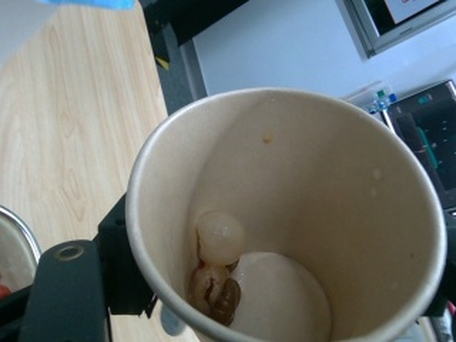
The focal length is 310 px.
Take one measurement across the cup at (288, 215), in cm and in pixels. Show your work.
Real size ≈ 7.0 cm
Edge pixels: (126, 215), (442, 215)
Size in pixels = 442 - 126 = 316 px
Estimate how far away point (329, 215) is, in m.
0.11
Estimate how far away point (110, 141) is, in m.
0.41
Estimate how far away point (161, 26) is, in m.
1.58
